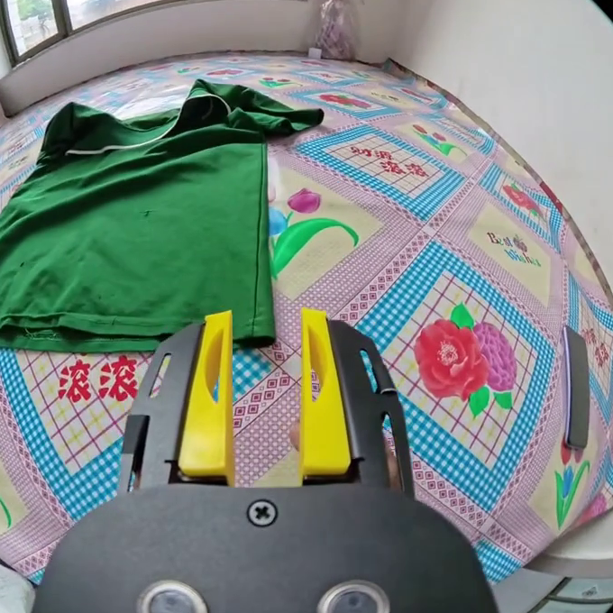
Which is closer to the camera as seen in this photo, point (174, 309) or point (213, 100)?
point (174, 309)

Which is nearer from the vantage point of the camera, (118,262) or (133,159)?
(118,262)

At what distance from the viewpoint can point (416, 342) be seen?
0.264 metres

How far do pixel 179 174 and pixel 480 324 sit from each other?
19.00 inches

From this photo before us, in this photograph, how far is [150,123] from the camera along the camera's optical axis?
43.6 cm

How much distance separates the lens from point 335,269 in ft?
0.969

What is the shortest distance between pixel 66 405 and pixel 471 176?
0.805 metres

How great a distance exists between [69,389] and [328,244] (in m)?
0.339

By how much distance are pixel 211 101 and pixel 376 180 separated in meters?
0.378

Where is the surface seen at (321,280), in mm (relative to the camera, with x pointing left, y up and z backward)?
(-17, 29, -285)

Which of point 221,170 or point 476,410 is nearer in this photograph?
point 476,410

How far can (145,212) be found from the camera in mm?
297

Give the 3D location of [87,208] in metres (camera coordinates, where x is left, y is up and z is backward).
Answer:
(0.338, 0.164, -0.292)

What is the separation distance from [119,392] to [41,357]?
12.8 cm

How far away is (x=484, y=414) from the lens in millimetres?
233

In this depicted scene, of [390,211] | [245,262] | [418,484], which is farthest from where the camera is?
[390,211]

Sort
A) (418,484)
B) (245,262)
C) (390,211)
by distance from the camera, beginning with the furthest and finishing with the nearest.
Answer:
(390,211) > (245,262) > (418,484)

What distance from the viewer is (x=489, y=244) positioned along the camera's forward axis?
374 mm

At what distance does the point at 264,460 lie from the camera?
187mm

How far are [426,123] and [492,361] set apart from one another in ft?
2.408

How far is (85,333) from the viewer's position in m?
0.206

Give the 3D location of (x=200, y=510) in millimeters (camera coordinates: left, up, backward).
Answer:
(22, -45, -41)

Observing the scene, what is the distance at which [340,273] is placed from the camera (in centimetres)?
29.4
